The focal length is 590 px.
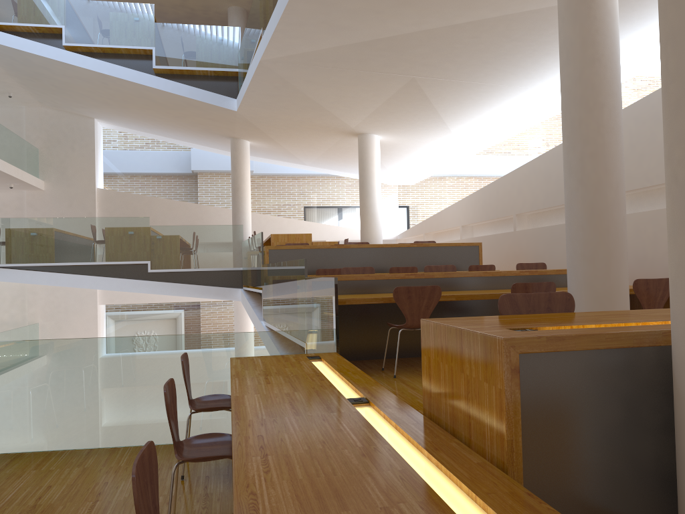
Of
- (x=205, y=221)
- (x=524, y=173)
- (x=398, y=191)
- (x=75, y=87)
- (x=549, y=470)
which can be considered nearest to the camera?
(x=549, y=470)

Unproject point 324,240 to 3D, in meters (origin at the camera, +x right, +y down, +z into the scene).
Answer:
(-0.46, -0.43, 15.49)

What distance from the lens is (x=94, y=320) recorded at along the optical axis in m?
14.2

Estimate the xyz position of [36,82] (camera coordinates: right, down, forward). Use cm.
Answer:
(-619, -352, 1200)

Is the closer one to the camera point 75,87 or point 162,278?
point 162,278

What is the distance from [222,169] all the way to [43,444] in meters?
11.7

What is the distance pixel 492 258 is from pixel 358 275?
17.2 feet

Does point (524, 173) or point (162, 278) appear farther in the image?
point (162, 278)

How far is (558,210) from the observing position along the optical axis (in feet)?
27.8

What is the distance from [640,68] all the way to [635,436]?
5992 millimetres

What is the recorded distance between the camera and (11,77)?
12088 mm

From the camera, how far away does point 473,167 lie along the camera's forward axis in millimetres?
11108

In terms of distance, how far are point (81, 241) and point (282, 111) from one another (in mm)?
4103

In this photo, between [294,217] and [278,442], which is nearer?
[278,442]

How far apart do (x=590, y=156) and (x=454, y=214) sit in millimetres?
7463

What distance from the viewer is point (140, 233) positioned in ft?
33.8

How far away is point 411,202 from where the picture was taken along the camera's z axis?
14.9m

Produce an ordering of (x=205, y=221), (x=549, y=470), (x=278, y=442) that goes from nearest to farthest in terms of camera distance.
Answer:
(x=549, y=470), (x=278, y=442), (x=205, y=221)

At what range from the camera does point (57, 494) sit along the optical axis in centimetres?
327

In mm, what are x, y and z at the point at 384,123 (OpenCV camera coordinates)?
(740, -2361, 10493)

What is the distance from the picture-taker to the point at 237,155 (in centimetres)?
1322

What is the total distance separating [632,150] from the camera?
21.6 feet

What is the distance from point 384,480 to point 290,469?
0.29 meters
